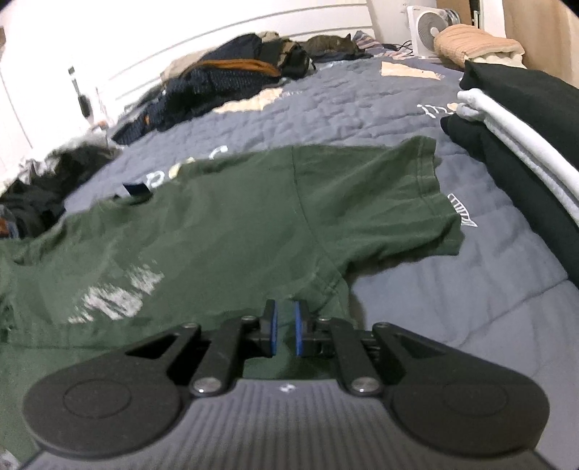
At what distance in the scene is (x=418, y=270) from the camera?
190 mm

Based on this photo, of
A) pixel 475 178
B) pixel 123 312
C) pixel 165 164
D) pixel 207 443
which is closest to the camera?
pixel 207 443

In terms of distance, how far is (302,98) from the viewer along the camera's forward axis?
58.3 centimetres

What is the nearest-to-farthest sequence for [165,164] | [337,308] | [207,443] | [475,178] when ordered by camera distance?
[207,443] < [337,308] < [475,178] < [165,164]

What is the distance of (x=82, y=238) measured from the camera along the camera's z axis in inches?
13.24

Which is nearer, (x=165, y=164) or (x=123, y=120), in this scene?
(x=165, y=164)

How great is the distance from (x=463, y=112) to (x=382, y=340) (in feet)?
1.106

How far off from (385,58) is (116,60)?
1.614 metres

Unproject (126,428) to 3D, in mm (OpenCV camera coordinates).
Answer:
(-31, 36, 36)

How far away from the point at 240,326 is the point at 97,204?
41.6cm

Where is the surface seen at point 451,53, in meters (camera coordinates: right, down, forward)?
(0.795, -0.920, 0.876)

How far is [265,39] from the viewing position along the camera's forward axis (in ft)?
3.462

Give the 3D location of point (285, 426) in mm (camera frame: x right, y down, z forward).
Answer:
(0, 36, 44)

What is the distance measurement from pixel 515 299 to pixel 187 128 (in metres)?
0.730

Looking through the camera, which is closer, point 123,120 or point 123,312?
point 123,312

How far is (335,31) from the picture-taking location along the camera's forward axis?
3.935 ft

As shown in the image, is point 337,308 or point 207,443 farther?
point 337,308

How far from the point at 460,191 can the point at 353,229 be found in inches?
5.34

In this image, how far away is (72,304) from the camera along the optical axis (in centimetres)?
24.1

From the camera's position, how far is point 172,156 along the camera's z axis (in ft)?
1.644

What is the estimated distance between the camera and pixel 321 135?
394mm

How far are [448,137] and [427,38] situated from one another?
1345 mm

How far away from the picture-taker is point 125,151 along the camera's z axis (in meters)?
0.664
